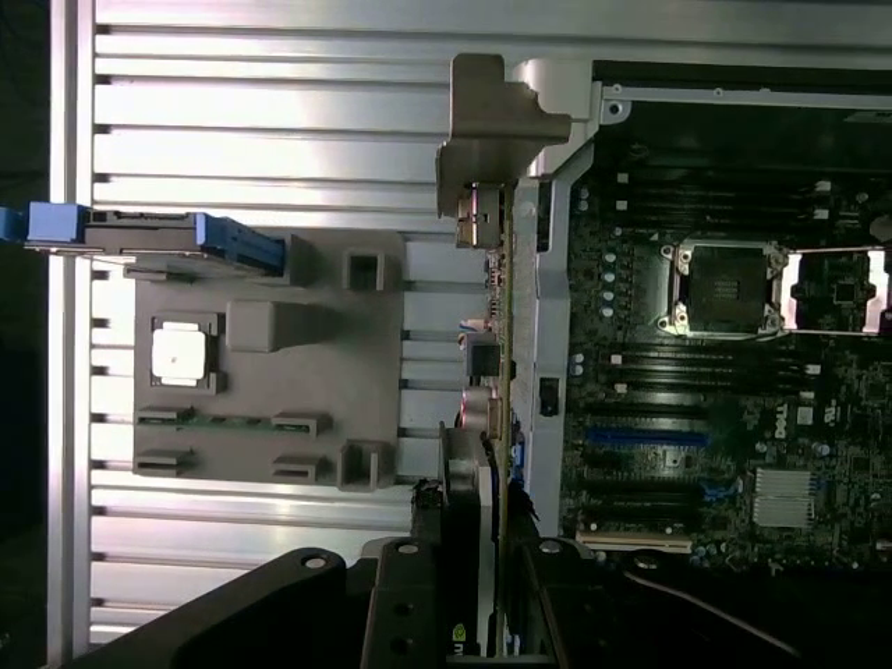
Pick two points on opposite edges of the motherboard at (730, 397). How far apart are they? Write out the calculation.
Actual size ≈ 30.8 cm
Opposite edges: (725, 567), (737, 169)
Size in pixels = sqrt((737 - 725)^2 + (567 - 169)^2) = 398 px
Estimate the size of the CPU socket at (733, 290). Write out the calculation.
Actual size ≈ 8.2 cm
Opposite edges: (670, 286), (780, 293)
Size in pixels = sqrt((780 - 670)^2 + (293 - 286)^2) = 110 px
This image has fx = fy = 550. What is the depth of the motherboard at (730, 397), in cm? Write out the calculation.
Depth = focal length * actual size / size in pixels = 550 * 30.8 / 398 = 42.6 cm
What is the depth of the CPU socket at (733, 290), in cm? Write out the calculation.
Depth = focal length * actual size / size in pixels = 550 * 8.2 / 110 = 41.0 cm
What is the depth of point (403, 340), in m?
0.448
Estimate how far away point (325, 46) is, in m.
0.438
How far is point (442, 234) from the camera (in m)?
0.442
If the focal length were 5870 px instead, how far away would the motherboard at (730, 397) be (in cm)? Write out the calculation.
Depth = focal length * actual size / size in pixels = 5870 * 30.8 / 398 = 454.3 cm
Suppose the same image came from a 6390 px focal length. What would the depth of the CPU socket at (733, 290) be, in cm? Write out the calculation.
Depth = focal length * actual size / size in pixels = 6390 * 8.2 / 110 = 476.3 cm
